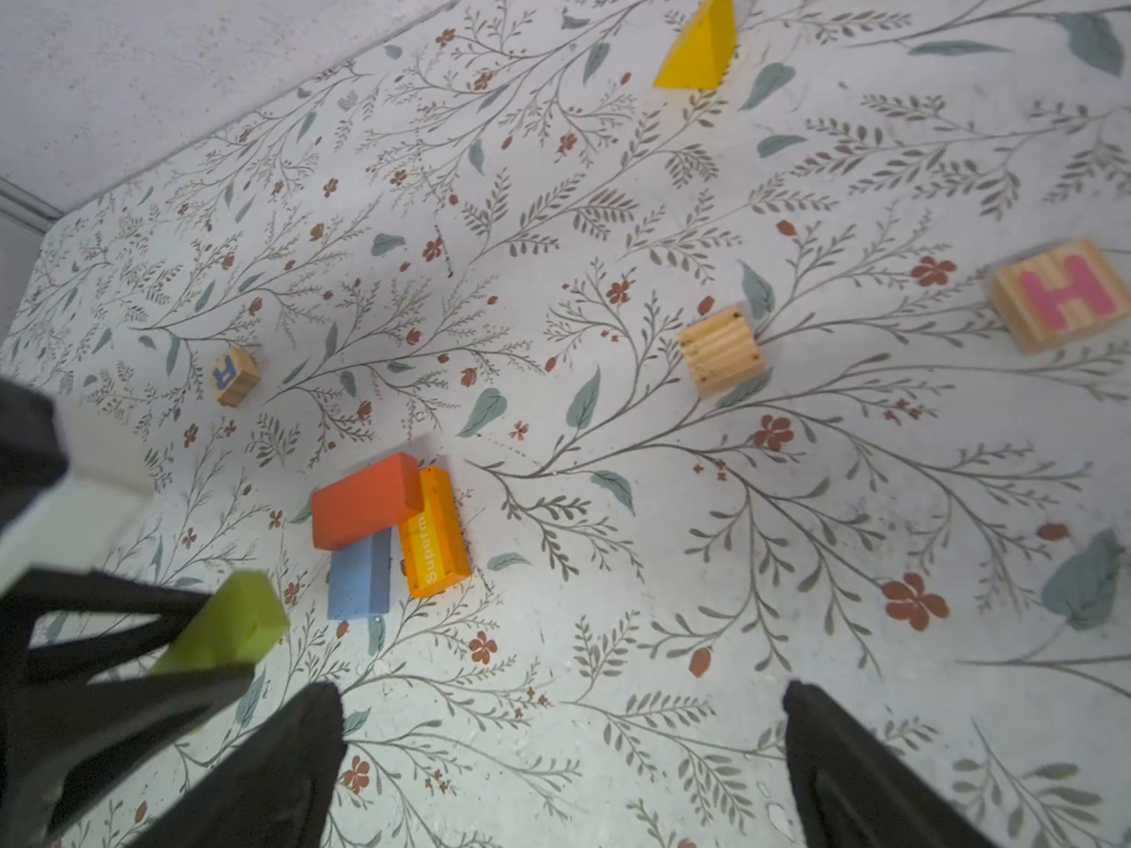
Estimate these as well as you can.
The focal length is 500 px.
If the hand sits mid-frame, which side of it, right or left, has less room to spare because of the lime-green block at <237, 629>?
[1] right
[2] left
[2] left
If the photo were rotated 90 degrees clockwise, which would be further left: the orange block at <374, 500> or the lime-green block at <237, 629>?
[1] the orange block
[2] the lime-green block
[2] the lime-green block
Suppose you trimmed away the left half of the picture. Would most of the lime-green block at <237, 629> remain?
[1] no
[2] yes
[1] no
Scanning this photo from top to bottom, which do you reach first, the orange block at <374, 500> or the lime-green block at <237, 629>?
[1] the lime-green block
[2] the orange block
[2] the orange block
